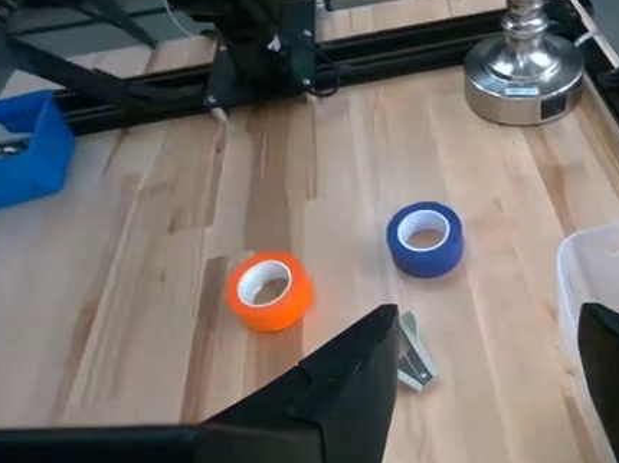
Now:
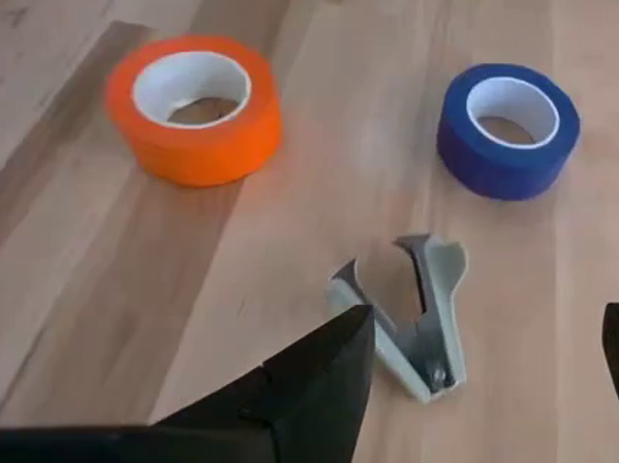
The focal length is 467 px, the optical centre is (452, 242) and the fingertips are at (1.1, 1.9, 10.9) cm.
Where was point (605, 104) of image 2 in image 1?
[482, 196]
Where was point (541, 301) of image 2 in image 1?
[470, 322]
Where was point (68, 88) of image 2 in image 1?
[202, 303]
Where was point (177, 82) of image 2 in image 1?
[254, 282]
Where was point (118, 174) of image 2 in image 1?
[242, 338]
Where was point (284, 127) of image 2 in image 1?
[311, 285]
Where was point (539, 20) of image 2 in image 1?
[432, 160]
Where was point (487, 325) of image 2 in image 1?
[444, 344]
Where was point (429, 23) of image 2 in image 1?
[369, 192]
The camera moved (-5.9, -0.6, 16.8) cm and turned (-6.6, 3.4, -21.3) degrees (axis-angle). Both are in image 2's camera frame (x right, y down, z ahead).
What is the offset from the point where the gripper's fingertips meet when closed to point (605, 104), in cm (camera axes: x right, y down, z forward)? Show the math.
Same point in image 1: (482, 196)
Lens distortion: small
Without the rotation = (482, 196) rotated by (6.6, -3.4, 21.3) degrees = (480, 152)
Parallax in x = 480 - 605 = -125 px
Pixels from centre = 480 - 452 = 28 px
Depth = (focal length * move right - pixels from centre * move ahead) / parallax = (467 * (-5.9) - 28 * 16.8) / (-125) = (-2755.3 - 470.4) / (-125) = -3225.7 / (-125) = 25.8 cm
Right of the camera = (x - centre x) * depth / focal length = (605 - 452) * 25.8 / 467 = 8.5 cm
Down from the camera = (y - centre y) * depth / focal length = (104 - 242) * 25.8 / 467 = -7.6 cm
Offset = (right, down, depth) - fingertips = (8.5, -7.6, 25.8) - (1.1, 1.9, 10.9) = (7.4, -9.5, 14.9) cm
Between the fingers? no
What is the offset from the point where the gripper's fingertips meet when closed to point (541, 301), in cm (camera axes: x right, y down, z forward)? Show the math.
Same point in image 1: (470, 322)
Lens distortion: small
Without the rotation = (470, 322) rotated by (6.6, -3.4, 21.3) degrees = (423, 265)
Parallax in x = 423 - 541 = -118 px
Pixels from centre = 423 - 452 = -29 px
Depth = (focal length * move right - pixels from centre * move ahead) / parallax = (467 * (-5.9) - (-29) * 16.8) / (-118) = (-2755.3 - (-487.2)) / (-118) = -2268.1 / (-118) = 19.2 cm
Right of the camera = (x - centre x) * depth / focal length = (541 - 452) * 19.2 / 467 = 3.7 cm
Down from the camera = (y - centre y) * depth / focal length = (301 - 242) * 19.2 / 467 = 2.4 cm
Offset = (right, down, depth) - fingertips = (3.7, 2.4, 19.2) - (1.1, 1.9, 10.9) = (2.6, 0.5, 8.3) cm
Between the fingers? no
